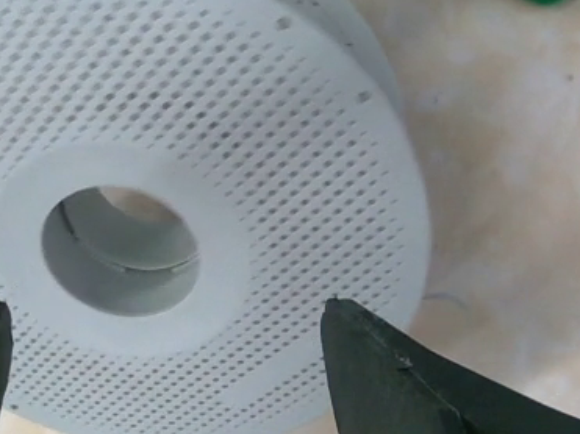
How far back from the lens is point (x=441, y=200)?
Options: 55 cm | 31 cm
-> 31 cm
How far does point (x=64, y=11) lie from the point of view of this shot?
Options: 31 cm | 56 cm | 102 cm | 17 cm
-> 17 cm
Tell me the distance from the viewpoint to point (x=141, y=89).
Options: 13 cm | 18 cm
-> 18 cm
